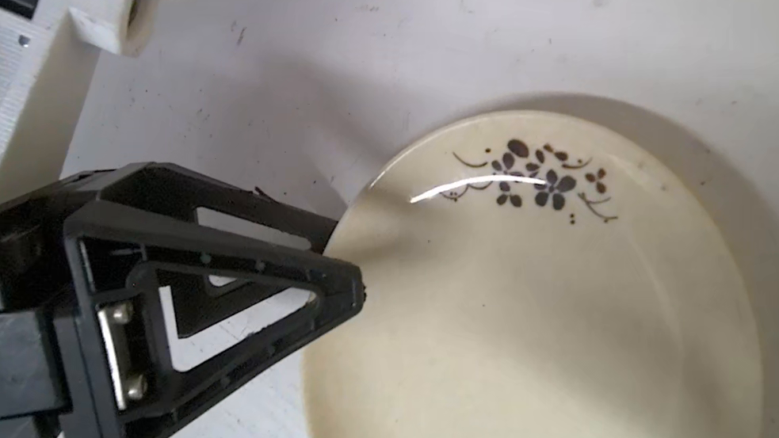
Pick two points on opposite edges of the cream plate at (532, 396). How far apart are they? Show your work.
Physical span ≈ 14.9 cm
Opposite edges: (305, 389), (760, 364)
Span in pixels = sqrt((760 - 305)^2 + (389 - 364)^2) = 456 px
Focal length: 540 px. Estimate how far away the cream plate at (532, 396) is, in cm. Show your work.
Distance from the camera = focal length * physical span / span in pixels = 540 * 14.9 / 456 = 17.6 cm
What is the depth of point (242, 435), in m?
0.241
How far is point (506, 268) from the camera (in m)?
0.184
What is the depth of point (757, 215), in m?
0.154
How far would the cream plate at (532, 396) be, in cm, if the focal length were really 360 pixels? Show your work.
Distance from the camera = focal length * physical span / span in pixels = 360 * 14.9 / 456 = 11.8 cm
